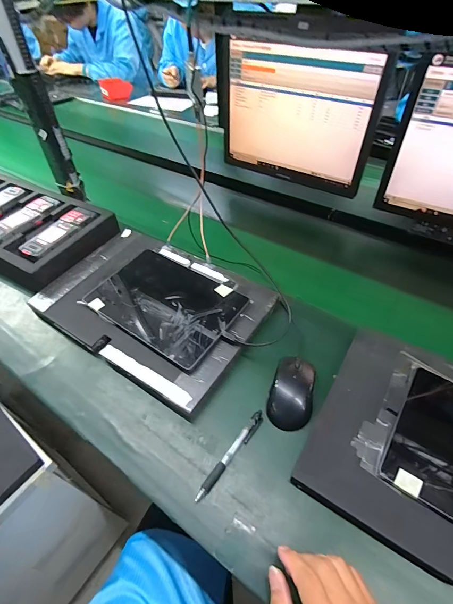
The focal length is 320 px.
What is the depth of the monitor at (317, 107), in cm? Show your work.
Edges: (217, 63), (395, 63)
Real size across the line of sight ~ 39.2 cm
Size in pixels = 395 - 217 = 178 px
Distance = focal length * real size / size in pixels = 320 * 39.2 / 178 = 70.5 cm
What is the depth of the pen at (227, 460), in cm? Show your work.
Edges: (262, 412), (195, 502)
Real size across the line of sight ~ 14.8 cm
Size in pixels = sqrt((262 - 195)**2 + (502 - 412)**2) = 112 px
Distance = focal length * real size / size in pixels = 320 * 14.8 / 112 = 42.3 cm
